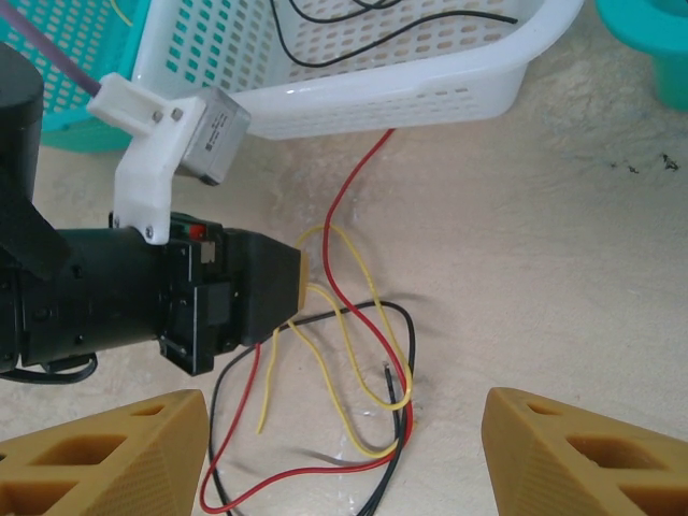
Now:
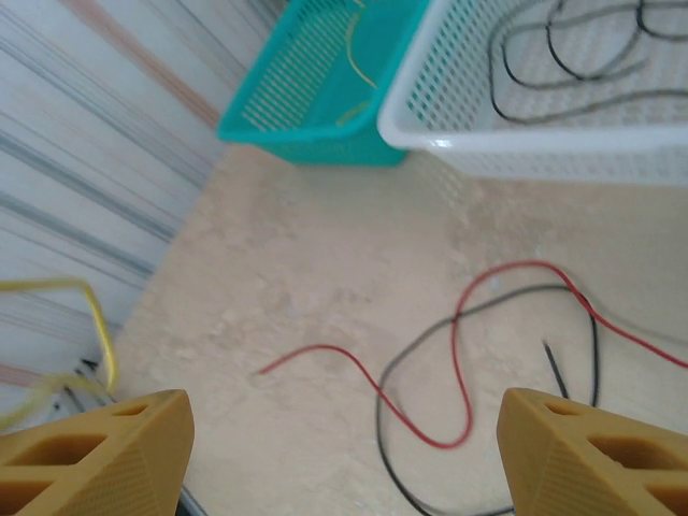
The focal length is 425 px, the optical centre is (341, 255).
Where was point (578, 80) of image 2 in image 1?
[368, 9]
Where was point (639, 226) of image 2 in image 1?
[446, 169]
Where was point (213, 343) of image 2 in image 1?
[30, 394]
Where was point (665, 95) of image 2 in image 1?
[451, 16]
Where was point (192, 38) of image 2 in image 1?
out of view
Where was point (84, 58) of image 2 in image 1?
out of view
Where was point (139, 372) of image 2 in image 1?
out of view
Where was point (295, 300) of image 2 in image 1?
hidden
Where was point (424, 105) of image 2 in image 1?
[192, 62]
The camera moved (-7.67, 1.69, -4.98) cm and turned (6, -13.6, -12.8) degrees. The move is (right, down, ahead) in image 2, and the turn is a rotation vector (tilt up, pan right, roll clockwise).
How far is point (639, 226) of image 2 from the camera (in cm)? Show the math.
Same point in image 1: (446, 169)
Lens distortion: small
With the camera's turn undone = (446, 169) rotated by (-6, 13.6, 12.8) degrees = (572, 248)
Parallax in x = 572 − 639 = -67 px
Pixels from centre = 572 − 341 = 231 px
Depth = (focal length × move right − pixels from centre × move ahead) ÷ parallax = (425 × (-7.67) − 231 × (-4.98)) ÷ (-67) = (-3259.75 − (-1150.38)) ÷ (-67) = -2109.37 ÷ (-67) = 31.5 cm
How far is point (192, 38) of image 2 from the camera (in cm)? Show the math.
Same point in image 1: out of view, so can't triangulate
Depth ≈ 72.7 cm
